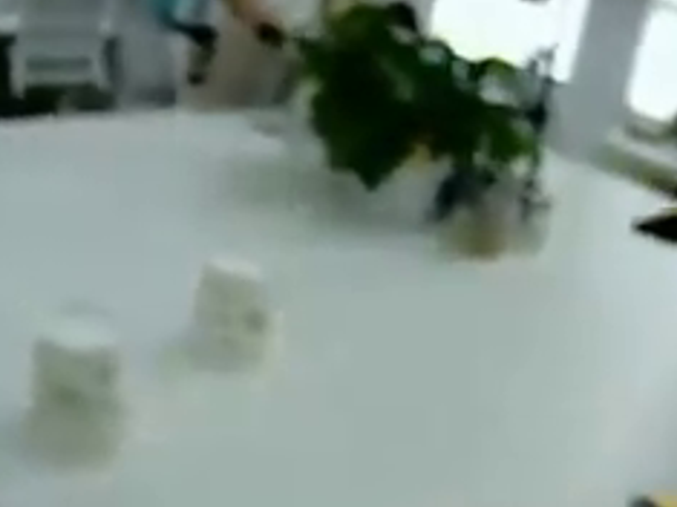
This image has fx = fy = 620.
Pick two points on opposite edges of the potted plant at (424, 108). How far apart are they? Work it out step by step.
Real size ~ 21.5 cm
Opposite edges: (377, 188), (455, 57)
Size in pixels = sqrt((455 - 377)**2 + (188 - 57)**2) = 152 px
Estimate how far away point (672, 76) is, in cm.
423.0
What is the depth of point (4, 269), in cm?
55.0
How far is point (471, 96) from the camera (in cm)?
77.6
